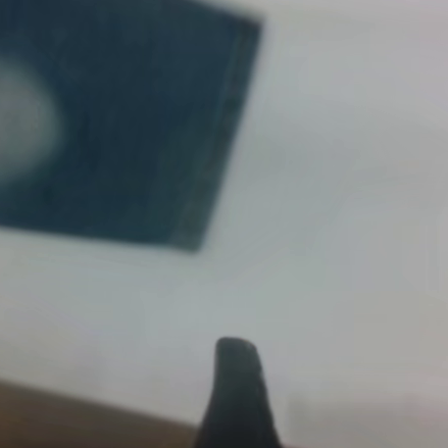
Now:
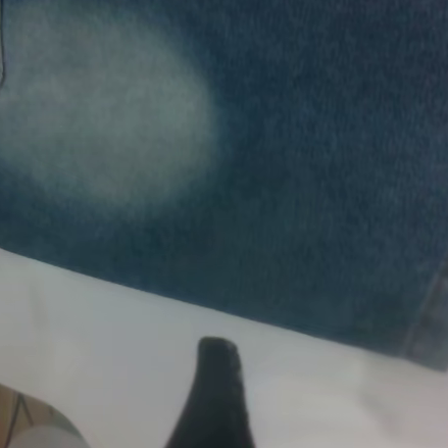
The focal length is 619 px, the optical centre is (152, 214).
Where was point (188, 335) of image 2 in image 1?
[37, 255]
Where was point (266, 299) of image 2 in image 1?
[91, 223]
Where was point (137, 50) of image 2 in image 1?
[4, 74]
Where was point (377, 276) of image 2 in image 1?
[157, 200]
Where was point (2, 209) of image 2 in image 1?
out of view
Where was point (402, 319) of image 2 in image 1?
[172, 224]
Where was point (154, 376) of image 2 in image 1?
[11, 288]
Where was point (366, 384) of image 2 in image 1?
[153, 267]
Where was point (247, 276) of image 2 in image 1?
[78, 210]
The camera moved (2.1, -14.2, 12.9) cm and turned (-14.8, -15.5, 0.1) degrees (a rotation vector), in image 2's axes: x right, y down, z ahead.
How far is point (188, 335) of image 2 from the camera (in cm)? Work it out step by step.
Same point in image 1: (37, 255)
Lens distortion: small
Corrected for the turn = (37, 255) rotated by (14.8, 15.5, -0.1) degrees = (206, 93)
Disparity in y = 93 - 335 = -242 px
Pixels from centre = 93 - 214 = -121 px
Depth = (focal length × move down - pixels from centre × move ahead) / disparity = (619 × (-14.2) - (-121) × 12.9) / (-242) = (-8789.8 - (-1560.9)) / (-242) = -7228.9 / (-242) = 29.9 cm
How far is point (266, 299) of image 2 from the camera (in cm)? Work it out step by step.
Same point in image 1: (91, 223)
Lens distortion: small
Corrected for the turn = (91, 223) rotated by (14.8, 15.5, -0.1) degrees = (261, 58)
Disparity in y = 58 - 299 = -241 px
Pixels from centre = 58 - 214 = -156 px
Depth = (focal length × move down - pixels from centre × move ahead) / disparity = (619 × (-14.2) - (-156) × 12.9) / (-241) = (-8789.8 - (-2012.4)) / (-241) = -6777.4 / (-241) = 28.1 cm
